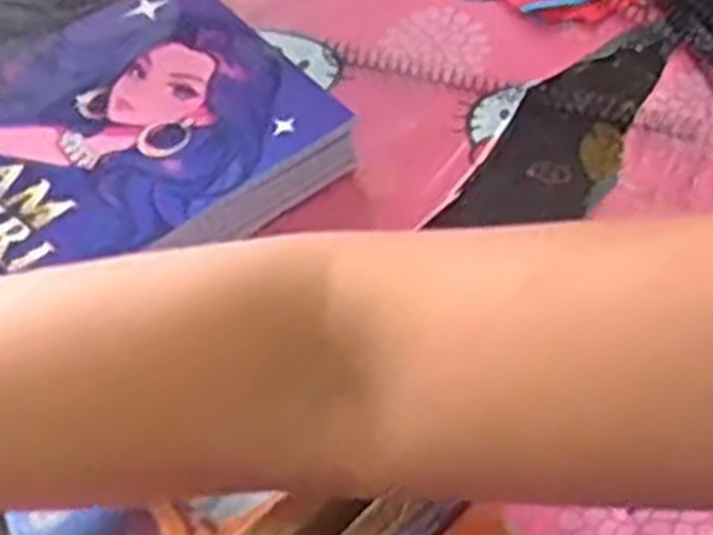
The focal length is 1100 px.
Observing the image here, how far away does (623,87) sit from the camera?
591 millimetres

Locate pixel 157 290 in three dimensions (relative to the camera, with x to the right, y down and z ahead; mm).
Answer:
(-51, 6, 292)

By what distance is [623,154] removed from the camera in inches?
22.35

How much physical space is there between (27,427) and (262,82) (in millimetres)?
301

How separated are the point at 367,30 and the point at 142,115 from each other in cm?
15.0

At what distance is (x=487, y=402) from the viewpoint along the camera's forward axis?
264 millimetres

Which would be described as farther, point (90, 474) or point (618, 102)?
point (618, 102)

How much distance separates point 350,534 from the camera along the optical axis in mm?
343

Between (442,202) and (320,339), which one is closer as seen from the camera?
(320,339)

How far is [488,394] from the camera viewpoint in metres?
0.26

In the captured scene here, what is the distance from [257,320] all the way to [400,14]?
0.39m

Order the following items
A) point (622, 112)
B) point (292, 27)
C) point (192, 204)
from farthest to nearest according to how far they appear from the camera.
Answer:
point (292, 27) > point (622, 112) > point (192, 204)

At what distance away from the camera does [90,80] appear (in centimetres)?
57.1

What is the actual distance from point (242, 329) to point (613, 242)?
0.321 feet

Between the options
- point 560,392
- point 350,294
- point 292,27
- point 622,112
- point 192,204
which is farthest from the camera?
point 292,27

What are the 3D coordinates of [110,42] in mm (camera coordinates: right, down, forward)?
(-128, -118, 586)

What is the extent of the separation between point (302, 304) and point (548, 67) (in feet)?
1.19

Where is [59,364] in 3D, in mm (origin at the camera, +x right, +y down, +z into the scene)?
(-76, 25, 293)

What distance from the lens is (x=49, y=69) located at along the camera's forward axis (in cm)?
56.9

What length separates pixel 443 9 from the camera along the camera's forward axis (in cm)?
64.0

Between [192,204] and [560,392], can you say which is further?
[192,204]

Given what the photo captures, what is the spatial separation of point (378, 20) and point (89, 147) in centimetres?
19.0

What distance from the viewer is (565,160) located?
0.57 metres
